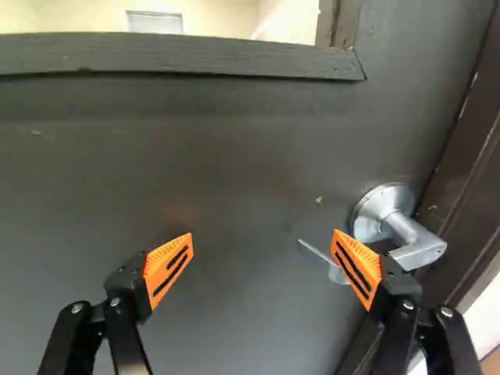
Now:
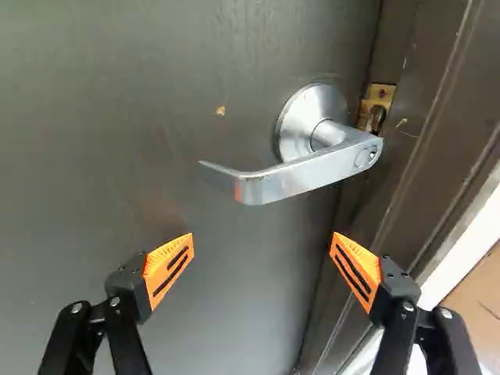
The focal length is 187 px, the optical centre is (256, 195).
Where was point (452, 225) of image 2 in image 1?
[468, 289]
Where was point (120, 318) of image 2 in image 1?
on the gripper
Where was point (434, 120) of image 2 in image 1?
[457, 212]
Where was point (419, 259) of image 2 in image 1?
hidden
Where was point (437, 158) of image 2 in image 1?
[458, 238]
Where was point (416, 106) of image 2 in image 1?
[444, 199]
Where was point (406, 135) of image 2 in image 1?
[436, 216]
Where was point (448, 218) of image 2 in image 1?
[464, 283]
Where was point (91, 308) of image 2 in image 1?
on the gripper
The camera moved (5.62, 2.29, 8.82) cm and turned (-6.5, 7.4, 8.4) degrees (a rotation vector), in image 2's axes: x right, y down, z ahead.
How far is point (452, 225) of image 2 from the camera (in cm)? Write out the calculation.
Match in image 1: (468, 289)
Lens distortion: too large to triangulate
Estimated depth ≈ 16.5 cm
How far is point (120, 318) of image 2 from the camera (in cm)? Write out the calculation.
Match in image 1: it moves with the camera, so can't triangulate
Estimated depth ≈ 9.6 cm
